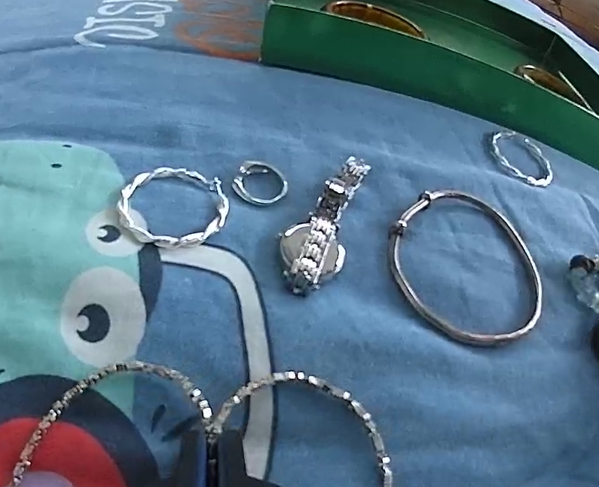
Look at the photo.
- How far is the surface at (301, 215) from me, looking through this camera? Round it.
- 0.17 m
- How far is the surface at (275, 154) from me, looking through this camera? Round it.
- 0.19 m
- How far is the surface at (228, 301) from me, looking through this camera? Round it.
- 0.14 m
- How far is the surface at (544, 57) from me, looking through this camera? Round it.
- 0.41 m
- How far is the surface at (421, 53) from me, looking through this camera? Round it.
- 0.22 m
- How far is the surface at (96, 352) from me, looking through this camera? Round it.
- 0.12 m
